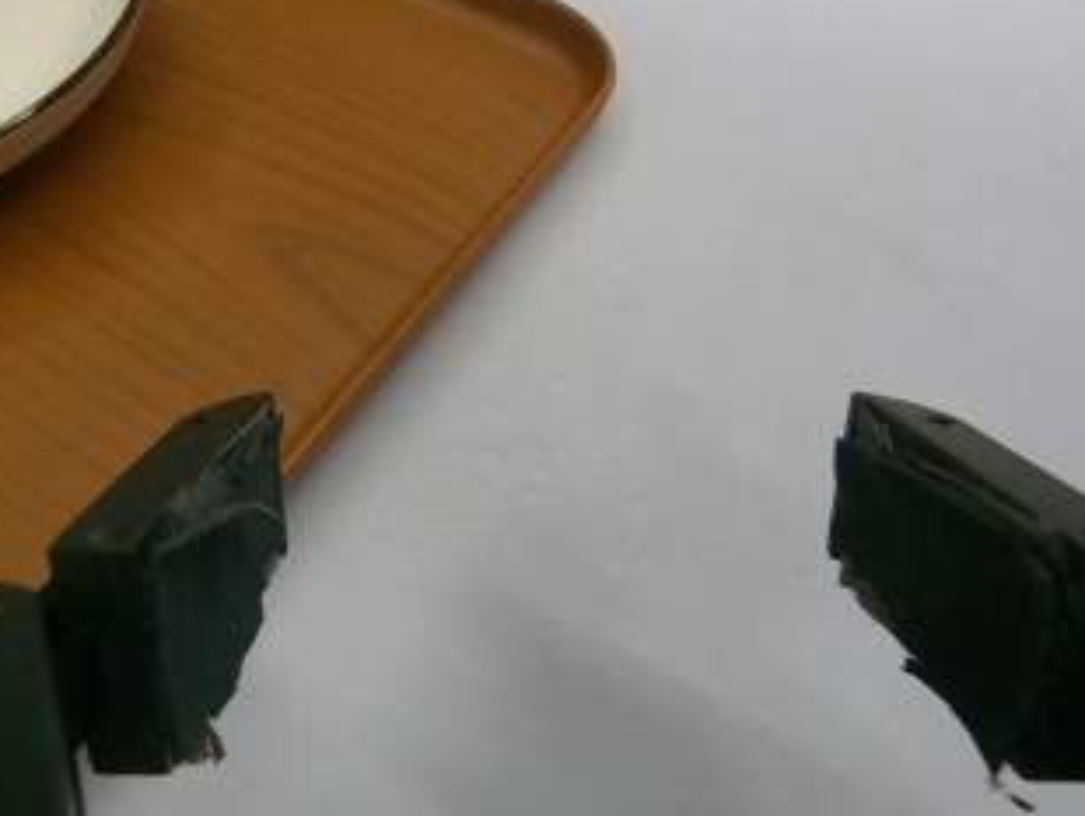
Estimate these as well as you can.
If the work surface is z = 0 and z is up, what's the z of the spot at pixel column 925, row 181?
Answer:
about 0.000 m
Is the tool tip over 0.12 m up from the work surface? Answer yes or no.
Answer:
no
